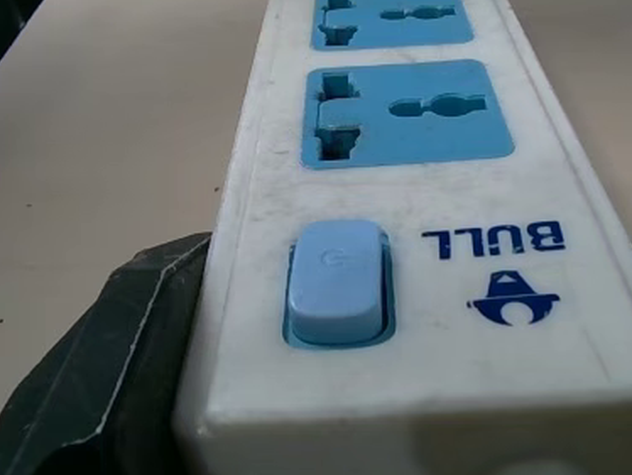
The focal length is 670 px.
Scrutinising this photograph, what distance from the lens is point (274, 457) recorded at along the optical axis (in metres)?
0.066

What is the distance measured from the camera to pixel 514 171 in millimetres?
87

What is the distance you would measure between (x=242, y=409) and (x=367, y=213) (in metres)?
0.030

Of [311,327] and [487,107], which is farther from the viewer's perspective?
[487,107]

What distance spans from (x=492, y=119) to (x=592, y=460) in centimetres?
5.3

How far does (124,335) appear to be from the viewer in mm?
66

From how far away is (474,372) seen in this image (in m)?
0.065

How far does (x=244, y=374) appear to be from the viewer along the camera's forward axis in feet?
0.222

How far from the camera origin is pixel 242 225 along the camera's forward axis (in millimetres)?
85

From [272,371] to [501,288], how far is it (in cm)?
2.6

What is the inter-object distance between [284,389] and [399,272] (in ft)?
0.062

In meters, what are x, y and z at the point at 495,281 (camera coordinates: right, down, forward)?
(0.020, 0.005, 0.073)

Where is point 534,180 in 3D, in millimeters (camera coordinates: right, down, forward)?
(29, -8, 86)

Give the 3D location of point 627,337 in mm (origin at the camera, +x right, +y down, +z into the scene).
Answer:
(31, 10, 66)

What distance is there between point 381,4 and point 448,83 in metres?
0.039

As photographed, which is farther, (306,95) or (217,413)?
(306,95)

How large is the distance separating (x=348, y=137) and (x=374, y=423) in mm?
50

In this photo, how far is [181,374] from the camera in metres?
0.071

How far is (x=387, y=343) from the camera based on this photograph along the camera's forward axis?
0.069 metres

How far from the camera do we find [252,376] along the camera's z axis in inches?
2.66

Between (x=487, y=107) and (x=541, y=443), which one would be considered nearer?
(x=541, y=443)
